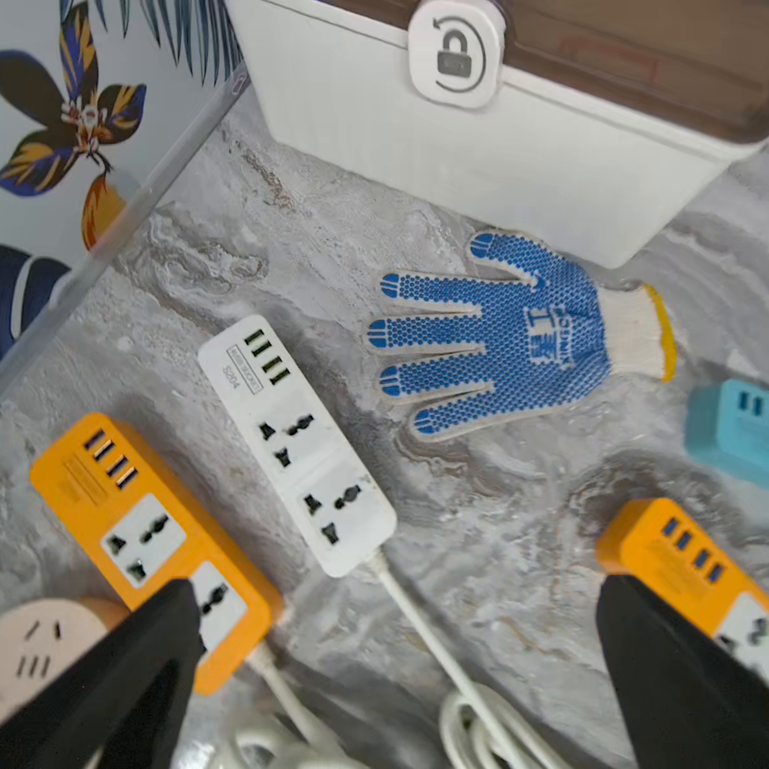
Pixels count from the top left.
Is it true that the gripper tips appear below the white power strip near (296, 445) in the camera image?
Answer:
yes
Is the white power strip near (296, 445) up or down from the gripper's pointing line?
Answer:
down
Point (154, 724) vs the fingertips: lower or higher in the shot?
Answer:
lower
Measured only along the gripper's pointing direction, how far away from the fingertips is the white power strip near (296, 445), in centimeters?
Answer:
14.7 centimeters
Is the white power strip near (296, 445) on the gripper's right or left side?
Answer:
left
